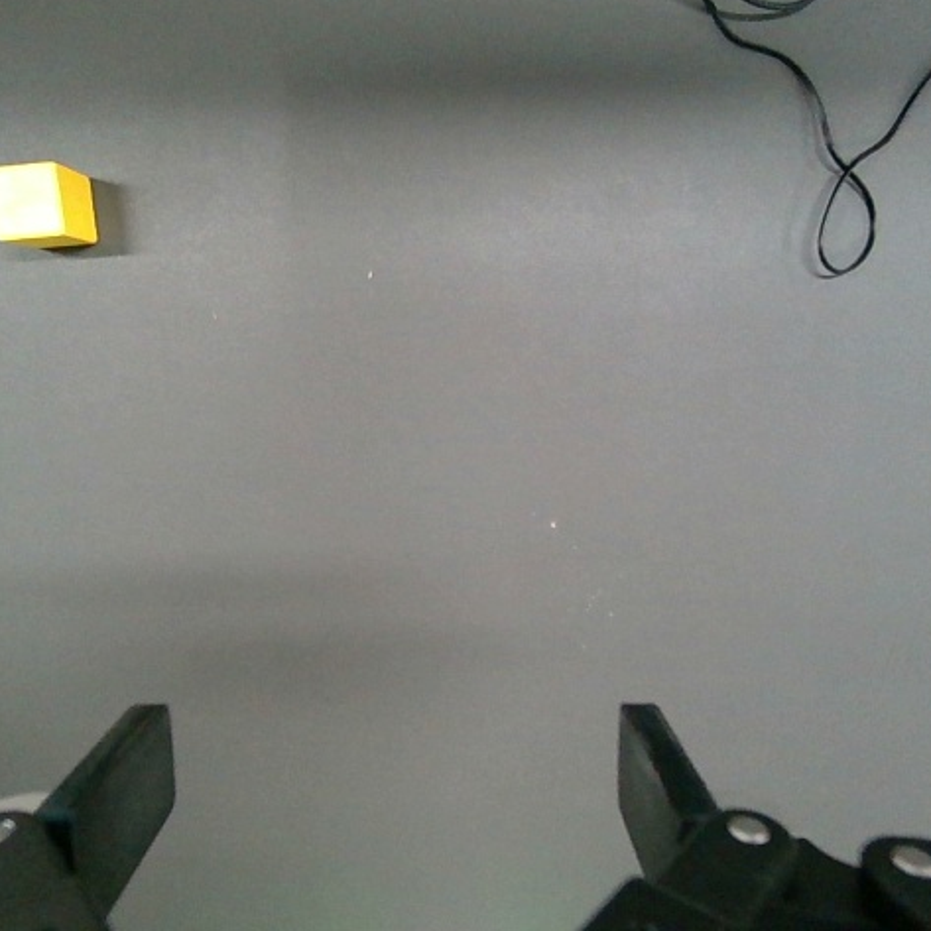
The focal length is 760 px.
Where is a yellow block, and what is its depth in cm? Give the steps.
Position in the image: (42, 201)
Opposite edges: (38, 164), (46, 246)
Span in pixels = √((46 − 38)² + (246 − 164)²) = 82 px
Physical span ≈ 5.5 cm
Distance = focal length × physical span / span in pixels = 760 × 5.5 / 82 = 51.0 cm
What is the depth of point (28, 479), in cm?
60.5
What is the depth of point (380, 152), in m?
0.555
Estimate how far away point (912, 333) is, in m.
0.560
